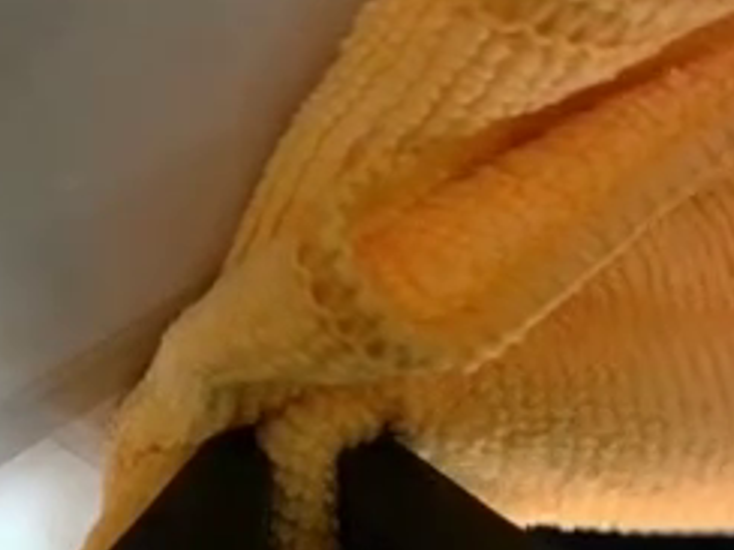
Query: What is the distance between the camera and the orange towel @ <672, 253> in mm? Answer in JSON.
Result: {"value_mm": 111}
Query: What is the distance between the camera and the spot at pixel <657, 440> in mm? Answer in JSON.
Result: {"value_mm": 108}
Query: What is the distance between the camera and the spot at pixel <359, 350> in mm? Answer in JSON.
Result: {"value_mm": 90}
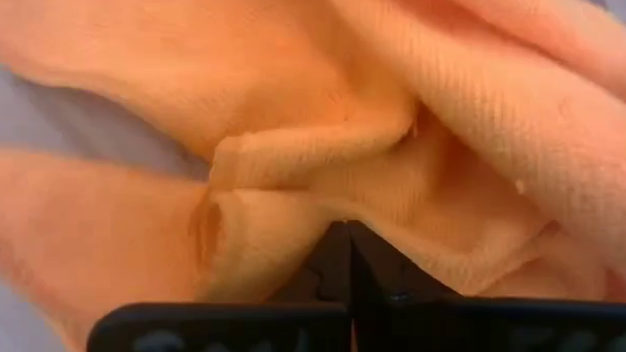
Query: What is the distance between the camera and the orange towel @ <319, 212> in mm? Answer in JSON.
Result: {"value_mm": 102}
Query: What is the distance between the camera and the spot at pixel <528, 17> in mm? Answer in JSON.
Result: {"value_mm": 101}
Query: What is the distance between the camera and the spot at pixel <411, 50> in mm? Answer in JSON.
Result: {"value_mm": 100}
